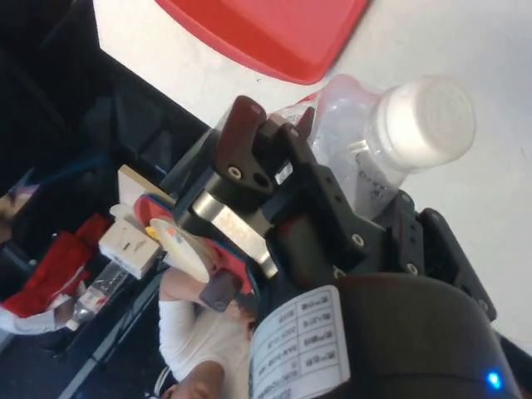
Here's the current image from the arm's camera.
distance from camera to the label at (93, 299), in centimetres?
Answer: 148.3
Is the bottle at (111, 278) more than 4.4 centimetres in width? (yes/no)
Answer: Yes
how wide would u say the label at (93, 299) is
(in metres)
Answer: 0.063
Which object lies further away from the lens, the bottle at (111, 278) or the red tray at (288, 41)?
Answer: bottle
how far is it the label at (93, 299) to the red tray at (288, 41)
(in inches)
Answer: 47.5
